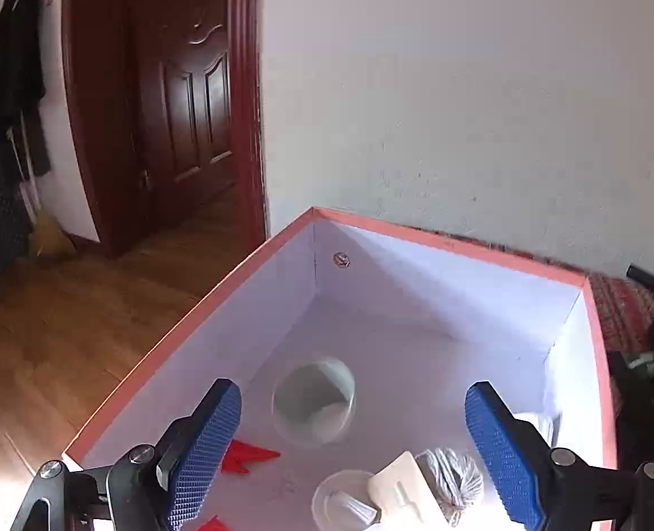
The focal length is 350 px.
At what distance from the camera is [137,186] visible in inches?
54.79

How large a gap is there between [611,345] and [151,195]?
5.673ft

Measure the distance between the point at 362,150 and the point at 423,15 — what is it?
320 millimetres

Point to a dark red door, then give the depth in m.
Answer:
(189, 94), 1.496 m

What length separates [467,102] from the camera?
575 mm

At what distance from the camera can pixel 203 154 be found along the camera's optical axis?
173.6 cm

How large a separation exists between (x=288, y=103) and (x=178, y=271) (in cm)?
85.4

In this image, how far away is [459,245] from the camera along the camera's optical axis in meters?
0.352

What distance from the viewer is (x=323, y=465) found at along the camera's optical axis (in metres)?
0.272

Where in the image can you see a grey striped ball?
[452, 476]

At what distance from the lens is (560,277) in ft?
1.003

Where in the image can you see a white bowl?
[343,515]

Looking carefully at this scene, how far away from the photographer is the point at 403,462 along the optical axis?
0.724 feet

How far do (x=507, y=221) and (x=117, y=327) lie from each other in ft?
3.924

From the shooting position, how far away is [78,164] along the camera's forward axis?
1127 mm

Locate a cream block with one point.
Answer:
[404, 490]

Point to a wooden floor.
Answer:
[9,359]

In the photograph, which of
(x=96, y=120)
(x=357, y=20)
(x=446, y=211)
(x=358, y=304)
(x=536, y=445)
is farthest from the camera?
(x=96, y=120)

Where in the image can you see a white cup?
(314, 409)

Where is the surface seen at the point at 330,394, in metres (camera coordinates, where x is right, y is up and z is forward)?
(0.003, -0.131, 0.337)

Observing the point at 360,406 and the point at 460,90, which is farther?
the point at 460,90

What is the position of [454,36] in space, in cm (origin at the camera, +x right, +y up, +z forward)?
(22.9, 43.8, 52.1)

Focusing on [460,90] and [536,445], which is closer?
[536,445]
